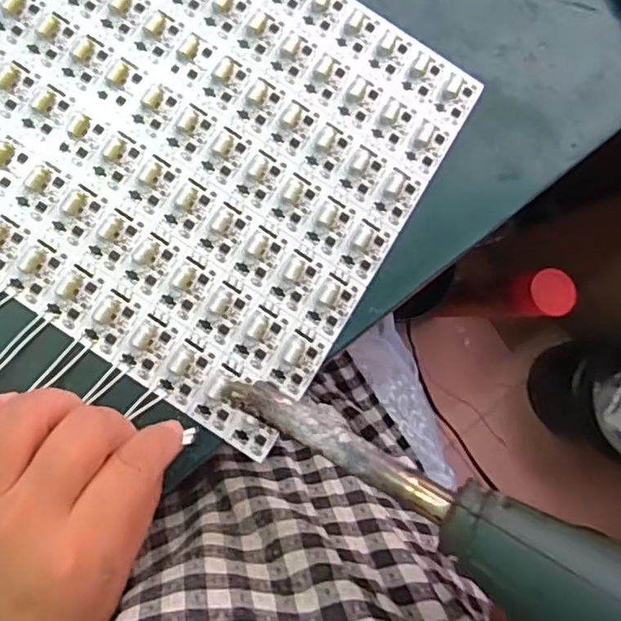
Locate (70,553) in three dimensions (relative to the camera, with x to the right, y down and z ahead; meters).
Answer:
(-0.083, 0.081, 0.199)

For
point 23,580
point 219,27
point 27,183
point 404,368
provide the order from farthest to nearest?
point 404,368, point 219,27, point 27,183, point 23,580

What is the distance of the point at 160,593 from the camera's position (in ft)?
0.800

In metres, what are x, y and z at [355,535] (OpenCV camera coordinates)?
(0.017, 0.099, 0.288)

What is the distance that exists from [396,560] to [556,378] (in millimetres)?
974

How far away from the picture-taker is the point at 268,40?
11.74 inches

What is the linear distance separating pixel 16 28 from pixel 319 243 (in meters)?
0.198

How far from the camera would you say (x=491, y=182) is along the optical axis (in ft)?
1.112

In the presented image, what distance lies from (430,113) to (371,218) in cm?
7.2

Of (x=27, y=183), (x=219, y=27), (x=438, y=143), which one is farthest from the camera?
(x=438, y=143)

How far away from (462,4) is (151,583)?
345 mm

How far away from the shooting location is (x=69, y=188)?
10.62 inches

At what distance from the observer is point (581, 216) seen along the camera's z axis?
972 mm

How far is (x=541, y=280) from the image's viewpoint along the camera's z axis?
78.4cm

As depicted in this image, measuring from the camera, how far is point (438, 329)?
1.109 metres

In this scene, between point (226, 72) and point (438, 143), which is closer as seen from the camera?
point (226, 72)

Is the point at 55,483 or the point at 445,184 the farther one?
the point at 445,184

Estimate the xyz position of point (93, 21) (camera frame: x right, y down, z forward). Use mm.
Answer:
(-116, -156, 271)

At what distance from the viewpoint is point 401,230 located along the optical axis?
1.041ft

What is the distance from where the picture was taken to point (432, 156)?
324 mm

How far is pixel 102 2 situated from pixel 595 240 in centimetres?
88.0

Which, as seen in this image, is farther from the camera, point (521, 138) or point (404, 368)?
point (404, 368)

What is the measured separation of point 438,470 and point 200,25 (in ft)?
1.133
